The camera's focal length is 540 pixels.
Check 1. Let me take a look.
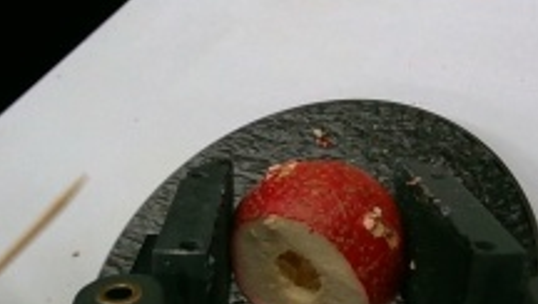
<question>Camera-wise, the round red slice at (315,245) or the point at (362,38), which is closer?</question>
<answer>The round red slice at (315,245)</answer>
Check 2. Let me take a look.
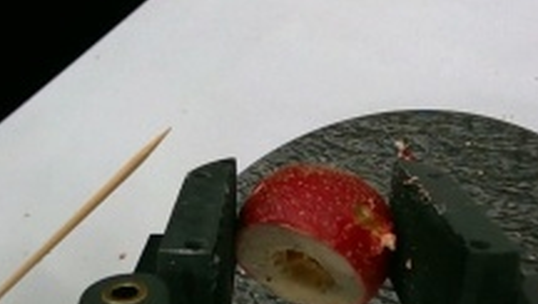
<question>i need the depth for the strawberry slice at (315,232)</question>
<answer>8.2cm</answer>
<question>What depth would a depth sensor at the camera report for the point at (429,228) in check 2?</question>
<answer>7.8cm</answer>
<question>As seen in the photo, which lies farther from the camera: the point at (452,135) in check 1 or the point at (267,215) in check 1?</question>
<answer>The point at (452,135) in check 1</answer>
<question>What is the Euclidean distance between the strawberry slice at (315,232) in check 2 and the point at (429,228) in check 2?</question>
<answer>1.7cm</answer>
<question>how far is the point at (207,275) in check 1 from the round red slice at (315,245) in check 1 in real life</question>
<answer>2.0cm</answer>
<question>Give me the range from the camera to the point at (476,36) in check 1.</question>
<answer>31.8cm</answer>
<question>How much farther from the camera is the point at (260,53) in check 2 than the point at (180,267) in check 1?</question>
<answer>33.2cm</answer>
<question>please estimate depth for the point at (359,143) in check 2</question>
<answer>27.6cm</answer>
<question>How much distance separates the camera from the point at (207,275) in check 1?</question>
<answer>7.4cm</answer>
